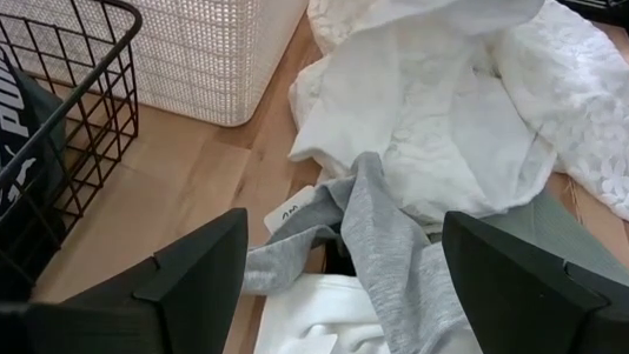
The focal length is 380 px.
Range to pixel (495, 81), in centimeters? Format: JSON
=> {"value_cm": 39.7}
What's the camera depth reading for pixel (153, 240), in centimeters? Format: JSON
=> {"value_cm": 29.8}
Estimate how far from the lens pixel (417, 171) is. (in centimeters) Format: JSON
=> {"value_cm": 32.0}
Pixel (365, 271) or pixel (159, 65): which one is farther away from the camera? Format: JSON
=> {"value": "pixel (159, 65)"}
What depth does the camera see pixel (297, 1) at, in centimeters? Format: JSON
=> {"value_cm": 39.1}
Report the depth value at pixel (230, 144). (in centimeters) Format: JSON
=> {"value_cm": 35.9}
